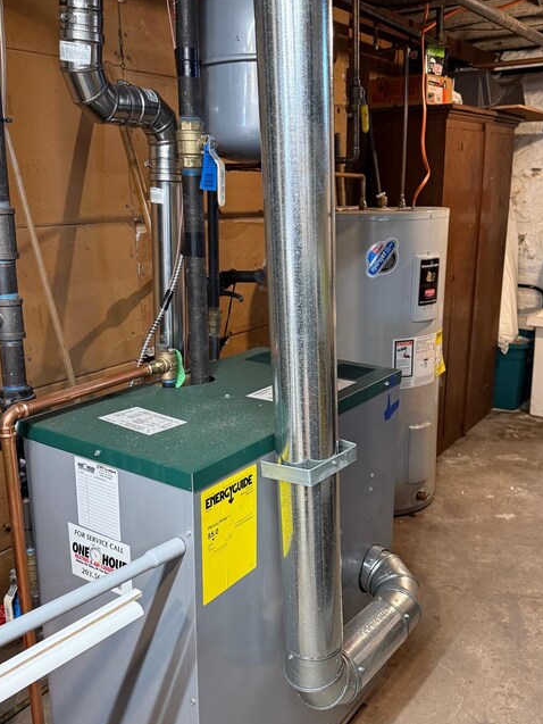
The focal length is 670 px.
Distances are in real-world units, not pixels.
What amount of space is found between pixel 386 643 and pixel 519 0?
10.6 feet

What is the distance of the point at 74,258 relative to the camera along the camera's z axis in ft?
6.68

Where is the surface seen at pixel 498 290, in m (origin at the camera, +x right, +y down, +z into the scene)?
(1.30, -0.41, 3.87)

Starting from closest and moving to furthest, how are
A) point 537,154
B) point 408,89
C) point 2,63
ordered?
point 2,63, point 408,89, point 537,154

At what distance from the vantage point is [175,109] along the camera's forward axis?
2.30 metres

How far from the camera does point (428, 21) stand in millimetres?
3557

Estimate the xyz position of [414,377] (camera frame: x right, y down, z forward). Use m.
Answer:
(0.57, 0.06, 2.68)

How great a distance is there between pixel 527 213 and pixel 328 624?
3.92 m

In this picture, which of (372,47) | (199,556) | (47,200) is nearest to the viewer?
(199,556)

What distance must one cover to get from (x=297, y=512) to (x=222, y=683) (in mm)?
340

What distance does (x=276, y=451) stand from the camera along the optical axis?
1168 millimetres

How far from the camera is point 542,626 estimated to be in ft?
6.89

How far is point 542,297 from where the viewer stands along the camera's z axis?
4.48m

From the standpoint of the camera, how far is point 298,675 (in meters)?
1.26

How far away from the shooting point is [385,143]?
3.10m

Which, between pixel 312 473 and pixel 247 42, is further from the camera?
pixel 247 42

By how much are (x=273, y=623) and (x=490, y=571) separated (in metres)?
1.40

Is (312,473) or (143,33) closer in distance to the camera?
(312,473)

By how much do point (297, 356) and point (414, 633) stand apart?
136 cm

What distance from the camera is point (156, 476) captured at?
1084 millimetres

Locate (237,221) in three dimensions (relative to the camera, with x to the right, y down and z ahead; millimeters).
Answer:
(-129, -545, 2633)

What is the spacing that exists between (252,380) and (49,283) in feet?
2.57
